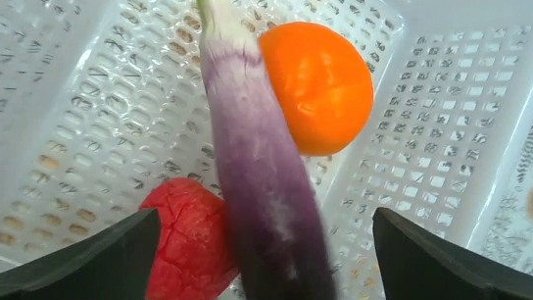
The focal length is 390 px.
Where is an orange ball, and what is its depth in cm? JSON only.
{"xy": [319, 75], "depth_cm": 21.2}
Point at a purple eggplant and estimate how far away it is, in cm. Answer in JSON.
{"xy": [273, 219], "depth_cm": 16.0}
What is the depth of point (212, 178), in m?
0.253
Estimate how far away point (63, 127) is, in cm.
21.7
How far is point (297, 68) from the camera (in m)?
0.209
